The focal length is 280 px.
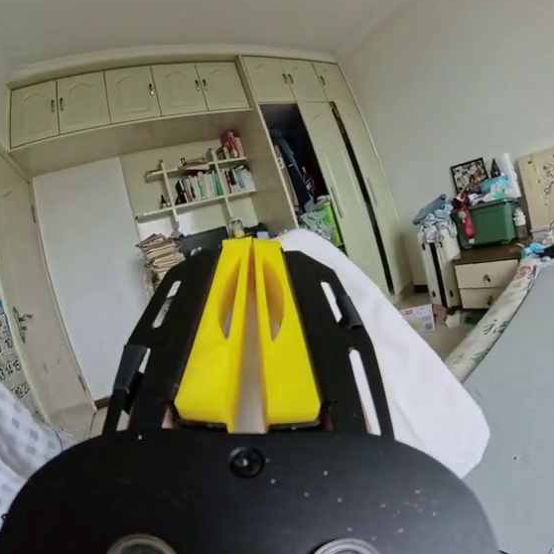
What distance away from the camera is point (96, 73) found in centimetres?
188.0

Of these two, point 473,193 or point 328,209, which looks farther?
point 328,209

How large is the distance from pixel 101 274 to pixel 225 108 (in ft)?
6.966

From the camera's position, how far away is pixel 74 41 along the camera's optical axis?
5.047 ft

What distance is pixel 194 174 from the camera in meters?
2.817

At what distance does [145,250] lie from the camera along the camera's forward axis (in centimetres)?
217.5

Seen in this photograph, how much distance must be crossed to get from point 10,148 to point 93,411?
2.707 metres

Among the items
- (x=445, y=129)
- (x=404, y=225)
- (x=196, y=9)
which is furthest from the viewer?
(x=404, y=225)

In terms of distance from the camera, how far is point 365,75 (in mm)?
2902

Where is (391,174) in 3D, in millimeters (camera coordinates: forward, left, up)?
(3136, -1411, 1213)

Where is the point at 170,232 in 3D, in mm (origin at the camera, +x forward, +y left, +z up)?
(2799, 1122, 454)

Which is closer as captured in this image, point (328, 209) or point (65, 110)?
point (65, 110)

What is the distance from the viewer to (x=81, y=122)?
1.862 metres

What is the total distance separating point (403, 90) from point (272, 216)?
2.115m

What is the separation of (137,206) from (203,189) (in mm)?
728

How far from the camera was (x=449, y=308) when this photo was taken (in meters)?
2.375

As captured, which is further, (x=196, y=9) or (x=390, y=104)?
(x=390, y=104)

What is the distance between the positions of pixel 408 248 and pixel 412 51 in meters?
2.301

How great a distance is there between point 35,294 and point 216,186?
6.866ft

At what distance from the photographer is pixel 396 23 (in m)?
2.235

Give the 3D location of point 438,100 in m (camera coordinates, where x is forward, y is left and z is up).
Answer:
(2.316, -1.729, 1.771)

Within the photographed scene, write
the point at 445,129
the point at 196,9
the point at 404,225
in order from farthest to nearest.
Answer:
1. the point at 404,225
2. the point at 445,129
3. the point at 196,9

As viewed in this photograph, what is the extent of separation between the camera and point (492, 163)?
198.6cm
